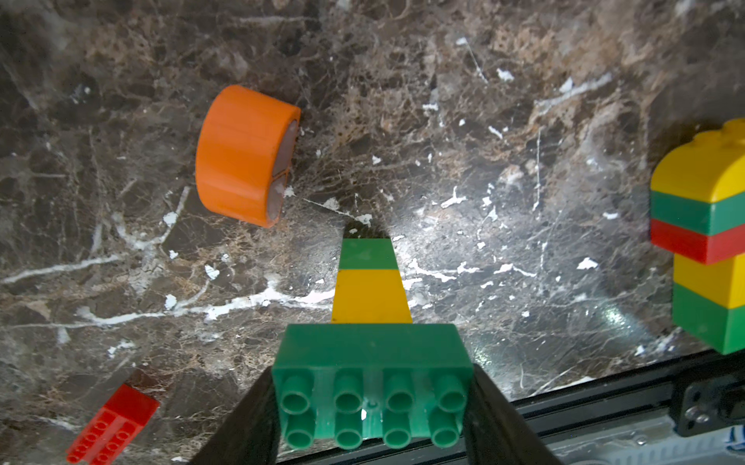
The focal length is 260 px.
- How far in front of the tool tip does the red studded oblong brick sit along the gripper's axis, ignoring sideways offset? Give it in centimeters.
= 4.9
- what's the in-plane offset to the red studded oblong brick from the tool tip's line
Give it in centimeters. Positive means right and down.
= -19.0, 11.5
